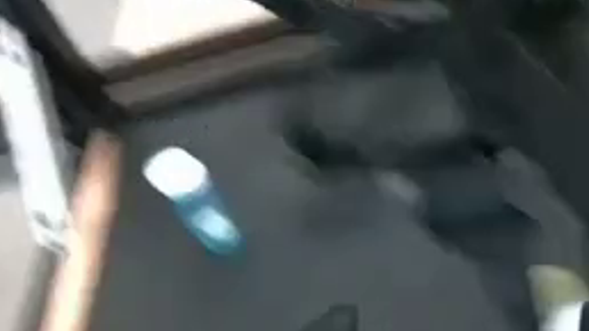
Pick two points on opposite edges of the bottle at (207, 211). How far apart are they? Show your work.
Actual span ≈ 7.4 cm
Edge pixels: (159, 153), (238, 248)
Span in the image = √((238 − 159)² + (248 − 153)²) = 124 px
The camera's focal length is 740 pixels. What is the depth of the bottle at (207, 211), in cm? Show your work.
Depth = focal length × actual span / span in the image = 740 × 7.4 / 124 = 44.2 cm
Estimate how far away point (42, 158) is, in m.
0.49
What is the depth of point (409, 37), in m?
0.52
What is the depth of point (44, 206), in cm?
49.6
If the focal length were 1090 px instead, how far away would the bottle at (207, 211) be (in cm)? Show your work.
Depth = focal length × actual span / span in the image = 1090 × 7.4 / 124 = 65.0 cm
